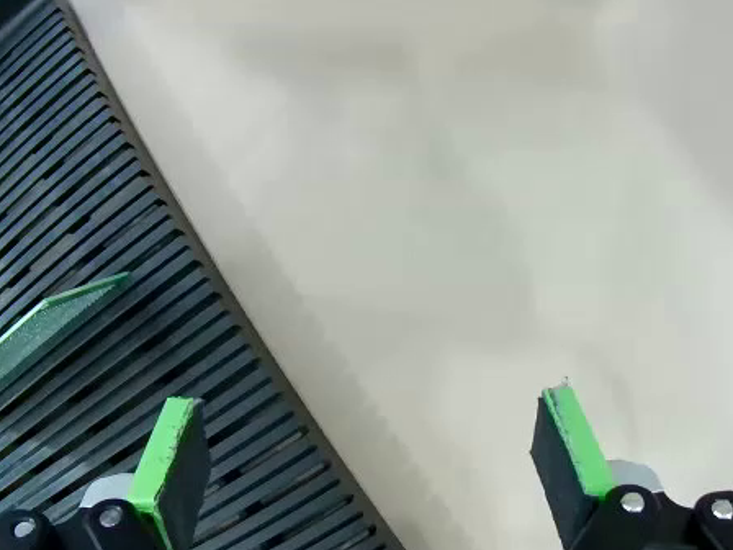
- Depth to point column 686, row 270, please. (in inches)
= 9.2
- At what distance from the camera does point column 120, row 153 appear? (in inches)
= 9.6
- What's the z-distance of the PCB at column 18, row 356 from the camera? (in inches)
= 9.2
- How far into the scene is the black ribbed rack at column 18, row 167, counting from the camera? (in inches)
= 9.8
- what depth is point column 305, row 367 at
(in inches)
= 9.8
